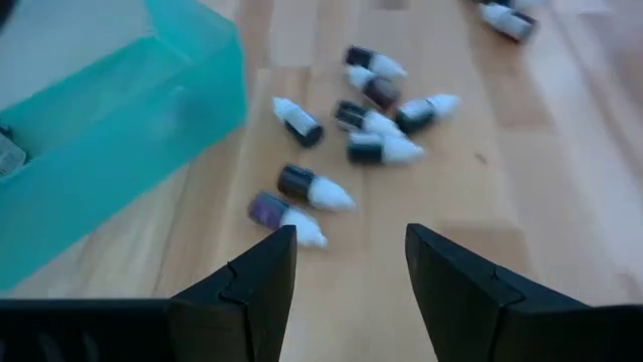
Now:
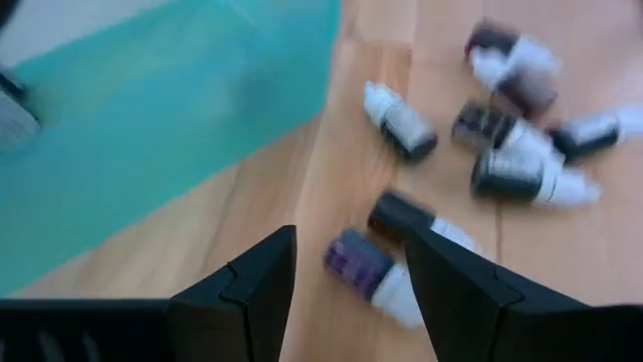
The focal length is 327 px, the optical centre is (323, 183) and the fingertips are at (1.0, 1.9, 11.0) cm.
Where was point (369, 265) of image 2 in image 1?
[274, 211]
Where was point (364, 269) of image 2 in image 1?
[271, 214]
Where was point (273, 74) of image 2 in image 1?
[203, 101]
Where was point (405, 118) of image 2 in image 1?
[299, 117]
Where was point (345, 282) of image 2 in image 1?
[262, 223]
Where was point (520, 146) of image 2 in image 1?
[374, 127]
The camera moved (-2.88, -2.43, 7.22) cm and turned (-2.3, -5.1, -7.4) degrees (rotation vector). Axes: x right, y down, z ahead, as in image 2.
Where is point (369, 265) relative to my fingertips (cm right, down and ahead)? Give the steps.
In image 1: (274, 211)
Lens distortion: small
Corrected for the turn = (274, 211) rotated by (2.3, 5.1, 7.4) degrees = (301, 193)
Parallax in y = 193 - 265 = -72 px
Pixels from centre = 193 - 183 = 10 px
Depth = (focal length · move down - pixels from centre · move ahead) / parallax = (327 · (-2.43) - 10 · 7.22) / (-72) = (-794.61 - 72.2) / (-72) = -866.81 / (-72) = 12.0 cm
Right of the camera = (x - centre x) · depth / focal length = (369 - 323) · 12.0 / 327 = 1.7 cm
Down from the camera = (y - centre y) · depth / focal length = (265 - 183) · 12.0 / 327 = 3.0 cm
Offset = (right, down, depth) - fingertips = (1.7, 3.0, 12.0) - (1.0, 1.9, 11.0) = (0.7, 1.1, 1.0) cm
Between the fingers? maybe
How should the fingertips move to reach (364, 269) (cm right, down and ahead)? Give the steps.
In image 1: (271, 214)
Lens distortion: small
Corrected for the turn = (271, 214) rotated by (2.3, 5.1, 7.4) degrees = (298, 196)
Parallax in y = 196 - 269 = -73 px
Pixels from centre = 196 - 183 = 13 px
Depth = (focal length · move down - pixels from centre · move ahead) / parallax = (327 · (-2.43) - 13 · 7.22) / (-73) = (-794.61 - 93.86) / (-73) = -888.47 / (-73) = 12.2 cm
Right of the camera = (x - centre x) · depth / focal length = (364 - 323) · 12.2 / 327 = 1.5 cm
Down from the camera = (y - centre y) · depth / focal length = (269 - 183) · 12.2 / 327 = 3.2 cm
Offset = (right, down, depth) - fingertips = (1.5, 3.2, 12.2) - (1.0, 1.9, 11.0) = (0.5, 1.3, 1.2) cm
Between the fingers? maybe
